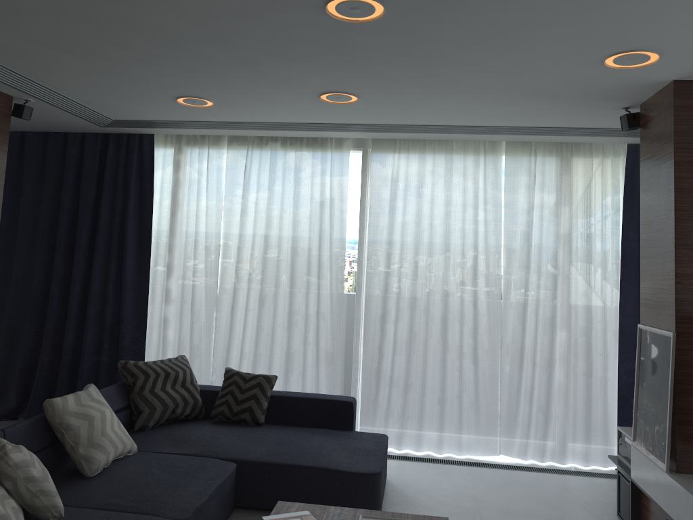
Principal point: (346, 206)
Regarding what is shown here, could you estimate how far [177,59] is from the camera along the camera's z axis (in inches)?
130

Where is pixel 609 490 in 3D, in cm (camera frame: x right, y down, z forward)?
(183, 198, 417)

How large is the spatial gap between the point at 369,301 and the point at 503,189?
150 cm

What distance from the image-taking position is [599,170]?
488cm

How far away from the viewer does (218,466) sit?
3.40m

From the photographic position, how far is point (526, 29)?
266 centimetres

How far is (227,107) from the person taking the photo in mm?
4278

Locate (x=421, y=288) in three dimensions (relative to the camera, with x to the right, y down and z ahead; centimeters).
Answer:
(63, 67, 495)

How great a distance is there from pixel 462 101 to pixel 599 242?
6.23 ft

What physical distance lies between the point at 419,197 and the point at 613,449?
2.48m

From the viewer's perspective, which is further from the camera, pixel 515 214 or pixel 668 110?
pixel 515 214

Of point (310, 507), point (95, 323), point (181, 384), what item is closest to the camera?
point (310, 507)

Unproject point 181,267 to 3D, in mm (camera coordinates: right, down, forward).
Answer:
(-1466, 535, 5295)

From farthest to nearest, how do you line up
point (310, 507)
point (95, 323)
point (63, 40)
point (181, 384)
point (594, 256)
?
point (95, 323)
point (594, 256)
point (181, 384)
point (63, 40)
point (310, 507)

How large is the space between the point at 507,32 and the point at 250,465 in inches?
109

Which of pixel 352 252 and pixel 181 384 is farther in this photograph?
pixel 352 252

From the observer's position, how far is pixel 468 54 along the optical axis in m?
3.00

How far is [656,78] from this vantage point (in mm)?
3219

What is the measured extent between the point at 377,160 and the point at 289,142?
82 cm

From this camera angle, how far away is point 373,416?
485cm

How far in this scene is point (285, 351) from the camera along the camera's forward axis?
16.6 ft

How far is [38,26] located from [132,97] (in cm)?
121

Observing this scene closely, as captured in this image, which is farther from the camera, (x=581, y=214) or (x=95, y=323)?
(x=95, y=323)
